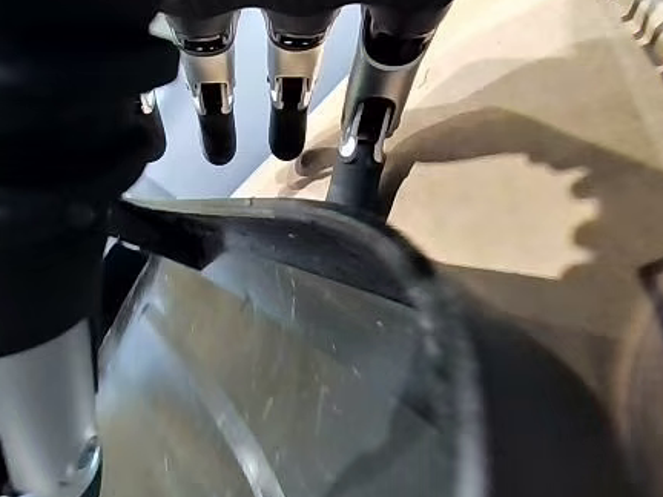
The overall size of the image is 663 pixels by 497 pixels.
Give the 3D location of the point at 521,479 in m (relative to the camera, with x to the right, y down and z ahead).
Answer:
(0.029, 0.036, 0.082)

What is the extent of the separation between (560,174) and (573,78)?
0.088 ft

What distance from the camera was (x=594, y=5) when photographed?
132 mm

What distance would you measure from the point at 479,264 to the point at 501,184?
21 millimetres

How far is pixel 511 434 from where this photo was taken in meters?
0.088

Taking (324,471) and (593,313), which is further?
(324,471)

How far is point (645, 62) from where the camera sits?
0.120 metres

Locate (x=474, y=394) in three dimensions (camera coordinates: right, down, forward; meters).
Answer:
(0.025, 0.026, 0.092)

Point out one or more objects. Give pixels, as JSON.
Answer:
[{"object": "brown cardboard carton", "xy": [594, 151]}]

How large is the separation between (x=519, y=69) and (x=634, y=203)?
0.050 metres

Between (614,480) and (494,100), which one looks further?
(494,100)

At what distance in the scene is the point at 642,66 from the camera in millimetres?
120

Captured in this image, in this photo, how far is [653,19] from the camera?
0.119 meters

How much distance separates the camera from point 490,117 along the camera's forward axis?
0.138 m

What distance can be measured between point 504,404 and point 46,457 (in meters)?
0.077

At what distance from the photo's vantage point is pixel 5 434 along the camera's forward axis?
0.064 meters

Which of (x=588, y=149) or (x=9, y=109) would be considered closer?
(x=9, y=109)

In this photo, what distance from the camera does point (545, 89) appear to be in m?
0.132
